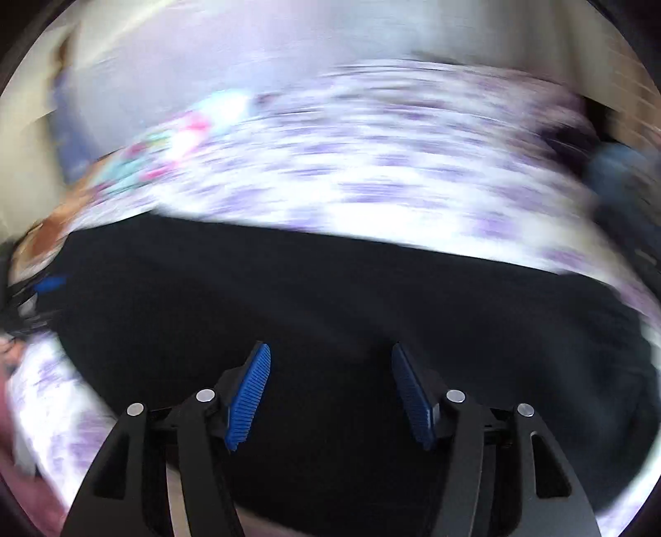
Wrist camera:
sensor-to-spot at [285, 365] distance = 0.12 m
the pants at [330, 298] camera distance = 0.14 m
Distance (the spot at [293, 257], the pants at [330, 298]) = 0.04 m
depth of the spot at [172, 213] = 0.29 m
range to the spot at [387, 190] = 0.22 m
